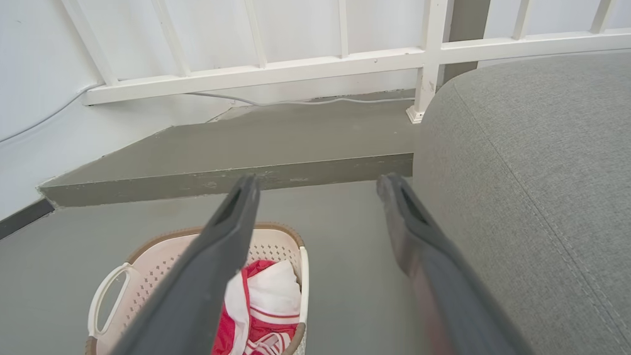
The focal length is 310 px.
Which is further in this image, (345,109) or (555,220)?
(345,109)

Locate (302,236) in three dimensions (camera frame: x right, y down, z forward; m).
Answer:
(-0.026, 0.121, 0.648)

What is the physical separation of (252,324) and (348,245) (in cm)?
23.2

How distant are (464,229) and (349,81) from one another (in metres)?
0.729

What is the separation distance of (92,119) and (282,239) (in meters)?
0.645

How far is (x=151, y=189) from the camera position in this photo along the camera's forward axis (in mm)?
764

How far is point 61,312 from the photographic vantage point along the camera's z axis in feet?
1.870

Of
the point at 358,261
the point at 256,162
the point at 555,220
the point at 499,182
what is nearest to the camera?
the point at 555,220

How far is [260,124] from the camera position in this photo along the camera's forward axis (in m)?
0.877

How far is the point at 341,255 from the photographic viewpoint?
601mm

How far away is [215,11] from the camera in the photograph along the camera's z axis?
83.3 cm

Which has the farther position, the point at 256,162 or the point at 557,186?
the point at 256,162

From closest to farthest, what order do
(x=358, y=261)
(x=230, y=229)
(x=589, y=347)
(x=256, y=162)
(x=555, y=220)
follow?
(x=230, y=229)
(x=589, y=347)
(x=555, y=220)
(x=358, y=261)
(x=256, y=162)

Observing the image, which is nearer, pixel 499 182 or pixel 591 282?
pixel 591 282

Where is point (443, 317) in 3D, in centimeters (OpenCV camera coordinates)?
(2.7, 3.0, 6.7)

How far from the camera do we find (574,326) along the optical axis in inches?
7.87

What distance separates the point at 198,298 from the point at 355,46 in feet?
3.161

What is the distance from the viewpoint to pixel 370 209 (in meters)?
0.681

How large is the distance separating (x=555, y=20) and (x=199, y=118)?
3.450 ft

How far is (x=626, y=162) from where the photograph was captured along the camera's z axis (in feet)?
0.786

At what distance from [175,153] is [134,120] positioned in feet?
0.590

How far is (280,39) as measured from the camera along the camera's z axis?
2.961ft

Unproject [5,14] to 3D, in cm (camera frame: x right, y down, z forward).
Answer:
(-63.5, -33.1, 56.6)
